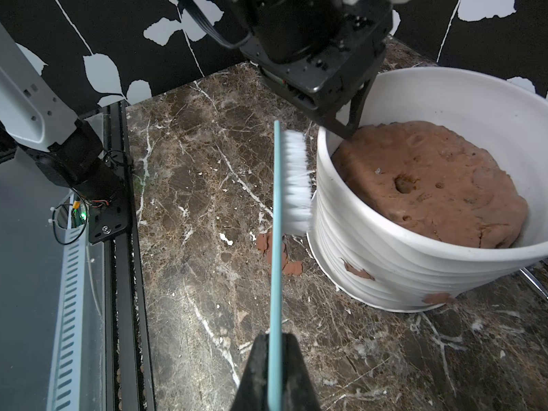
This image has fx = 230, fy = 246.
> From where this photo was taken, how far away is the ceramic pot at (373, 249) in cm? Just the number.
17.8
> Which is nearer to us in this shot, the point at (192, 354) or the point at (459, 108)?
point at (459, 108)
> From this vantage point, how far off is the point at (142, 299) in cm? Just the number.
33.5
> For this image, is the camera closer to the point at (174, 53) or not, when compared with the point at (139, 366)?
nope
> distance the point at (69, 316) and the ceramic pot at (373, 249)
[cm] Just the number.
42.6
